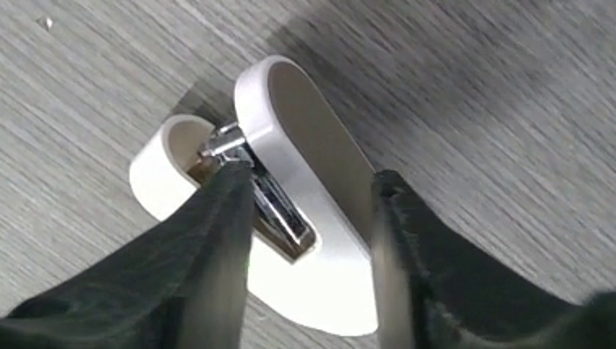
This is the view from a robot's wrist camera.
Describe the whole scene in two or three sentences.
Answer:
A white stapler with a grey panel on its upper arm rests on a grey surface with a wood-like grain. Shiny metal parts show in the gap between its two arms. Two dark, blurry gripper fingers reach in from the bottom of the view, one on either side of it.
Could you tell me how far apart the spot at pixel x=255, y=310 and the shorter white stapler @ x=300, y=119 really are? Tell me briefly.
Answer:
Around 83 mm.
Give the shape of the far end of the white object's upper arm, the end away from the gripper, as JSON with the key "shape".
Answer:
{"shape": "rounded"}
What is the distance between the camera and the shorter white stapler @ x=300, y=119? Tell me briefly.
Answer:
Somewhere near 149 mm.
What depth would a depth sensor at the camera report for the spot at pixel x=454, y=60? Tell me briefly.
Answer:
It's 155 mm away.
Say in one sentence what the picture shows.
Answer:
A small white stapler lies on a grey, streaked surface between two dark gripper fingers.
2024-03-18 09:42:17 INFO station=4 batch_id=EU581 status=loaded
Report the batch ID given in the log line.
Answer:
The batch ID is EU581.
